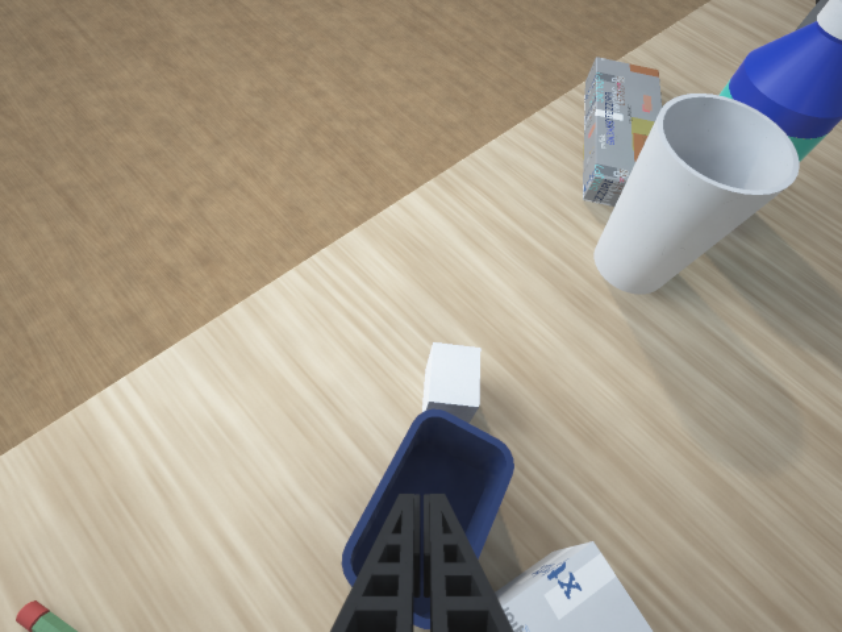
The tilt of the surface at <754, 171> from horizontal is 84°.
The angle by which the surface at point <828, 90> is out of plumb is 35°.
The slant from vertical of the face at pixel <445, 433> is 0°.
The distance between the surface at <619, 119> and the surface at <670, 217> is 0.157 m.
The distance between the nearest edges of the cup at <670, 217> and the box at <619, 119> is 0.021 m.
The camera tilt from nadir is 30°.
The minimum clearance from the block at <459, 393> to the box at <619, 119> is 0.173 m.
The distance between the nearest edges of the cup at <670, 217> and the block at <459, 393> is 0.120 m.
